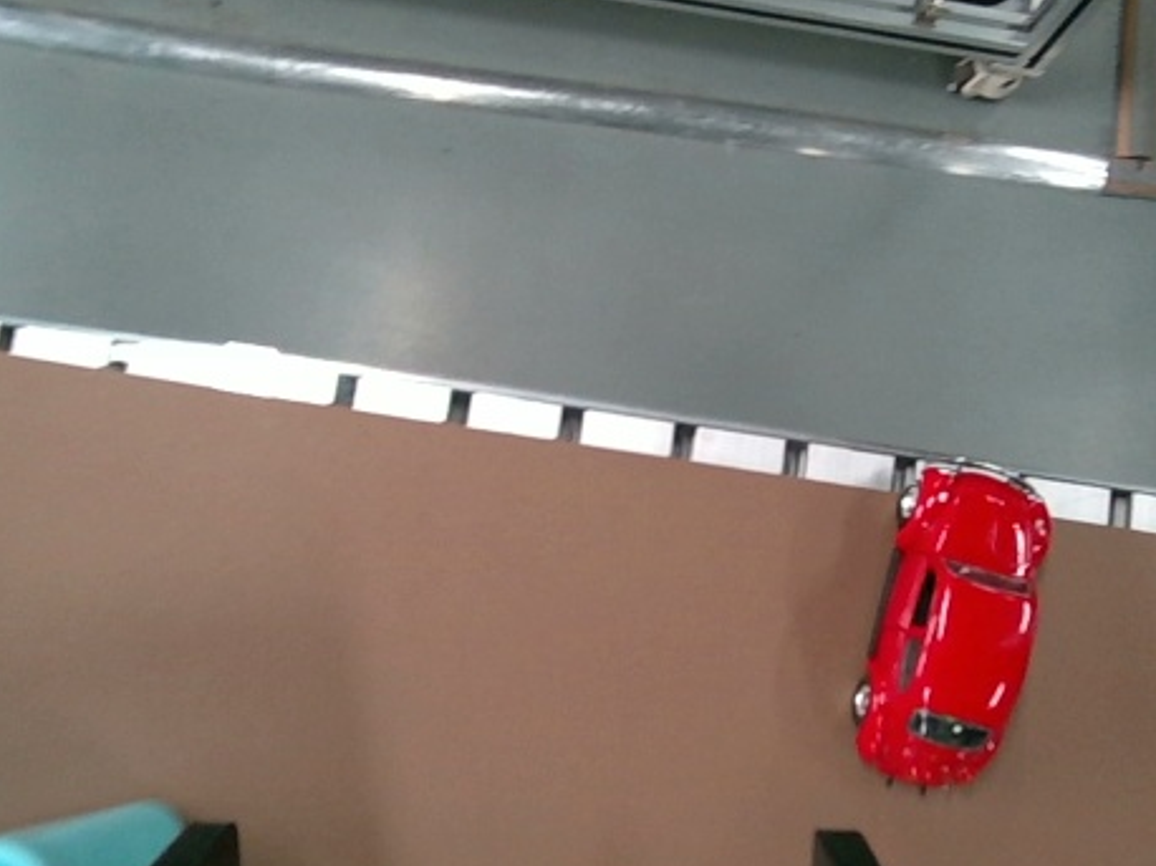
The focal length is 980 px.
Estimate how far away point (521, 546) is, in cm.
33.6
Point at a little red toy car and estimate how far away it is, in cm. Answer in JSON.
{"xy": [955, 629], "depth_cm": 30.4}
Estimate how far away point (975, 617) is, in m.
0.305
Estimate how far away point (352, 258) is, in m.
1.109
